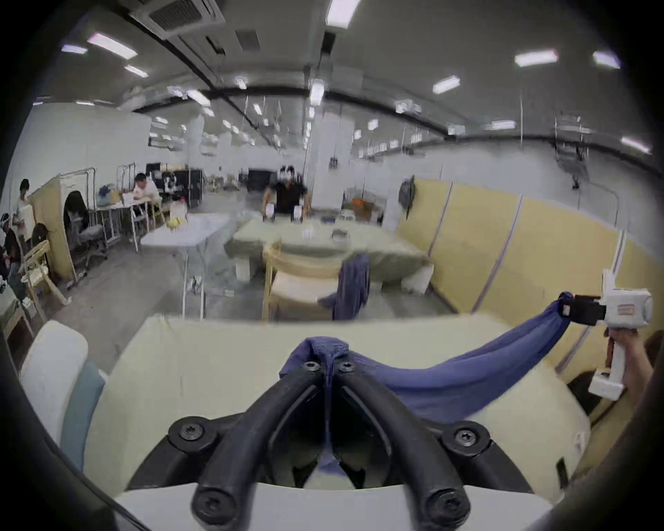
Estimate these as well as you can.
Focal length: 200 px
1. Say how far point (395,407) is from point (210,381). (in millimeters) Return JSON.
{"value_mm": 636}
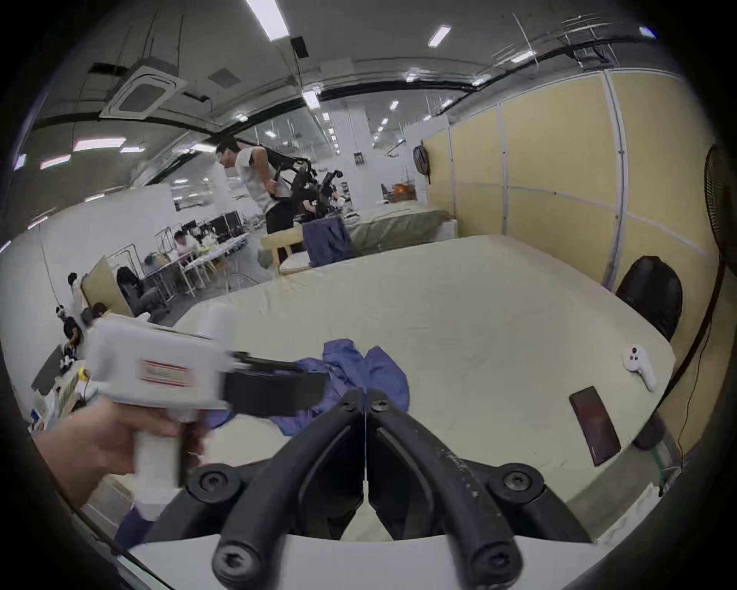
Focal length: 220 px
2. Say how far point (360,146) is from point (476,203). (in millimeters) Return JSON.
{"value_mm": 5278}
